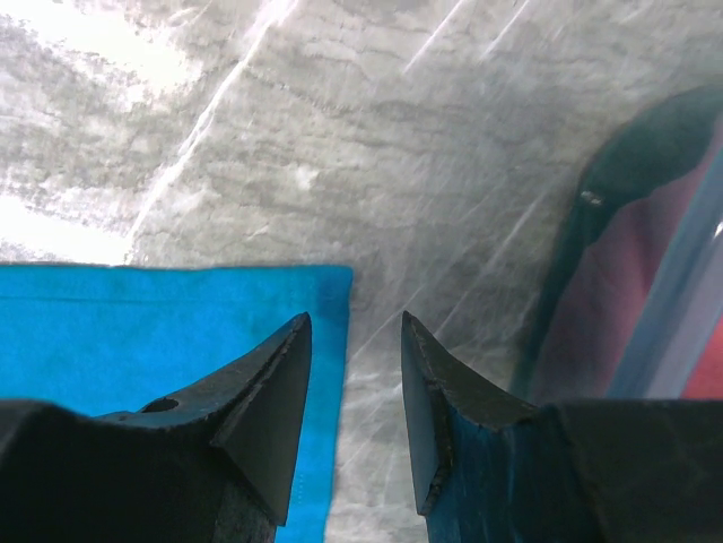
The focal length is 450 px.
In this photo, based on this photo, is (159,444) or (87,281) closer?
(159,444)

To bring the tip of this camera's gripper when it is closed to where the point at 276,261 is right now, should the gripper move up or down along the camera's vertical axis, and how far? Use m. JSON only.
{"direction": "up", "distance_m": 0.021}

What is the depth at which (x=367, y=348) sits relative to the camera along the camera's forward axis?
0.179m

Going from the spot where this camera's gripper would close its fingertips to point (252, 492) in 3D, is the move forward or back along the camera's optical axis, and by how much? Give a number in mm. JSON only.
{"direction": "back", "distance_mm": 70}

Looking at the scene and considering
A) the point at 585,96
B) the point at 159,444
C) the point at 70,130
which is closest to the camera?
the point at 159,444

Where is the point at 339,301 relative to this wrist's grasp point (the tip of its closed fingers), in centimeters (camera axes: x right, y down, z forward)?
(-0.6, -0.6, 2.0)

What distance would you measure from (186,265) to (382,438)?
112 mm

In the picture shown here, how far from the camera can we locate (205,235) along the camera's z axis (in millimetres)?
152

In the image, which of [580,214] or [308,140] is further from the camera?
[580,214]

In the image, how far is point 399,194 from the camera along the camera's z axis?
15.8 cm

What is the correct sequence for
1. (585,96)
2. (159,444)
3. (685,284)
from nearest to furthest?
1. (159,444)
2. (685,284)
3. (585,96)

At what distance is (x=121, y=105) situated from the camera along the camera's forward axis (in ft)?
0.438

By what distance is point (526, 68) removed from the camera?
0.489 feet

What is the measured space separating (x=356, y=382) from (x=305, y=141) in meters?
0.098

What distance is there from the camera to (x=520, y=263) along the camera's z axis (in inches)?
6.93

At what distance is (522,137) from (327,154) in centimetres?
7.0

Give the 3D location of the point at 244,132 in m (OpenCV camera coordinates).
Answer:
(-0.040, -0.044, 0.142)

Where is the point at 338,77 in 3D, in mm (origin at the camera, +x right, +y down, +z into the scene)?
(-10, -61, 141)

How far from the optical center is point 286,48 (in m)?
0.135

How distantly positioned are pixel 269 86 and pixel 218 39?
0.019 metres

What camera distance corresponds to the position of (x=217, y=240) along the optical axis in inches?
6.03

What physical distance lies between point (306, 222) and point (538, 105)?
3.57 inches

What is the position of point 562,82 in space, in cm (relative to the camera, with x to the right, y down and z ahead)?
(6.6, -6.5, 15.3)

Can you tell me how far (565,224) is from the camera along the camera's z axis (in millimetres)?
173

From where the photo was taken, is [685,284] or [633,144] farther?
[633,144]

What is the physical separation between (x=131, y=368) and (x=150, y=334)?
0.016m

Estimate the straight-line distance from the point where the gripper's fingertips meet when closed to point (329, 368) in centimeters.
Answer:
3.8
